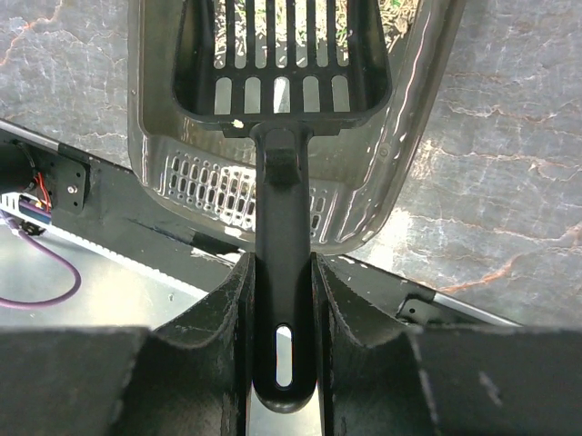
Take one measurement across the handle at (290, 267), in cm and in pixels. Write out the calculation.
Real span ≈ 2.0 cm
Edges: (256, 267), (310, 267)
Span in the image = 310 − 256 = 54 px
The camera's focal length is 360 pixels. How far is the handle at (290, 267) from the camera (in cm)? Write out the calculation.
Distance = focal length × real span ÷ span in the image = 360 × 2.0 ÷ 54 = 13.3 cm
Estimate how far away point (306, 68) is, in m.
0.168
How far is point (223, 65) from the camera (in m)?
0.170
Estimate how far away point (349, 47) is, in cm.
17.2
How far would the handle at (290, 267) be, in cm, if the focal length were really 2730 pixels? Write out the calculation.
Distance = focal length × real span ÷ span in the image = 2730 × 2.0 ÷ 54 = 101.1 cm
